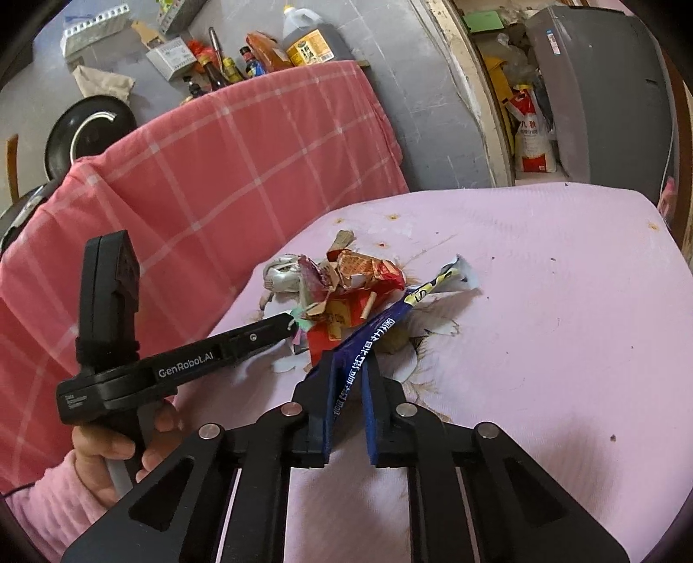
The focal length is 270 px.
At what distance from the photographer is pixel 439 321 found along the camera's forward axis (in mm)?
147

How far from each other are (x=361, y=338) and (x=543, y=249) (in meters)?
0.144

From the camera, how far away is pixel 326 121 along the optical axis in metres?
0.389

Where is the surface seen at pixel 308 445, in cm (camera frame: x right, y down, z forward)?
(-1.0, 4.6, 6.8)

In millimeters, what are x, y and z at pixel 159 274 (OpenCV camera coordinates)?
(-190, -14, 227)

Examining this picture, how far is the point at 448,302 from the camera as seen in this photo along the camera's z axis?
16.1cm

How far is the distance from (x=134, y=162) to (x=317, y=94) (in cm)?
31.9

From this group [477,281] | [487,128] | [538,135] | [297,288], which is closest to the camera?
[477,281]

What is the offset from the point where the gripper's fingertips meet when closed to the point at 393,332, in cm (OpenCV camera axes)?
(2.7, -1.1, 2.0)

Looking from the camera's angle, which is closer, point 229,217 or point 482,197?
point 482,197

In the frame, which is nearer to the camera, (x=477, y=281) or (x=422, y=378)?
(x=422, y=378)

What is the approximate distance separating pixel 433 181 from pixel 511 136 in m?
0.963

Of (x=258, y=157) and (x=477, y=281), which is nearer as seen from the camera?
(x=477, y=281)

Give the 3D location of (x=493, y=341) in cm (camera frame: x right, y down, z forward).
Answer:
(7.7, 2.7, 12.0)

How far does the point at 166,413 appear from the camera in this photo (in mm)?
129

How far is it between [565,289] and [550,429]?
85 millimetres

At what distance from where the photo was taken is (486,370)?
0.354ft

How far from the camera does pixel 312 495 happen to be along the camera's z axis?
0.324ft

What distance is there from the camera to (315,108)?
0.366 m

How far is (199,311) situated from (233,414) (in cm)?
16.0

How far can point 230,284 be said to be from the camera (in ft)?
1.065

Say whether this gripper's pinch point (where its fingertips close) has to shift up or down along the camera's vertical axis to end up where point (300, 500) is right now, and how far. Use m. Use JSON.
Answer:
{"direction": "down", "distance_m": 0.067}

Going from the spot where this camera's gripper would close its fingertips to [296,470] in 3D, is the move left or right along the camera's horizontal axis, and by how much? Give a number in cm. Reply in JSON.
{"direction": "left", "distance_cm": 2.5}

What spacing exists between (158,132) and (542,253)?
0.367 m

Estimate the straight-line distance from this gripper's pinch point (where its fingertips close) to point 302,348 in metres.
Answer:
0.063

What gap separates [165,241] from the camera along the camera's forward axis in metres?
0.233

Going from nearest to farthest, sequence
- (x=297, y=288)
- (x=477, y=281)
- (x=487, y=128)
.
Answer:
(x=477, y=281) → (x=297, y=288) → (x=487, y=128)
